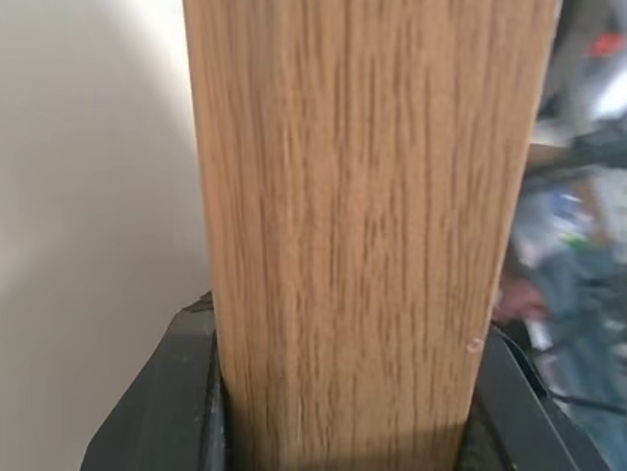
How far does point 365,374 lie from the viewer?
0.061 m

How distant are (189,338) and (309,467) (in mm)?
21

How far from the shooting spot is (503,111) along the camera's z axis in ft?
0.179

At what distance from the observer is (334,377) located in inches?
2.38

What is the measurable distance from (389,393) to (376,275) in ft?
0.045

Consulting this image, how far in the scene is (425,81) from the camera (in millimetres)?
52

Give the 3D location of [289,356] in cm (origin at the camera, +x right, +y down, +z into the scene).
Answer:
(-0.2, 1.2, 5.9)

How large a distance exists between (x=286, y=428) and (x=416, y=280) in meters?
0.021

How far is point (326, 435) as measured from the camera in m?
0.063

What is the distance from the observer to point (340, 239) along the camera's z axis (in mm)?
56

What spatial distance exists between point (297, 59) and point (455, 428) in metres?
0.042

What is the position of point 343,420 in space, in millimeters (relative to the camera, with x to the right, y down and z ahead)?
(3, 20, 63)

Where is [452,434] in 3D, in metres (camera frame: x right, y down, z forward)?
(0.015, 0.022, 0.065)

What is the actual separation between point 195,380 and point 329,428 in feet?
0.052

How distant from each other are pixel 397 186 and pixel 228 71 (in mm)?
18

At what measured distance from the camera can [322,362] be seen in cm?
5.9

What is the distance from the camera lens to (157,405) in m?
0.062

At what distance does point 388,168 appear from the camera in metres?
0.054
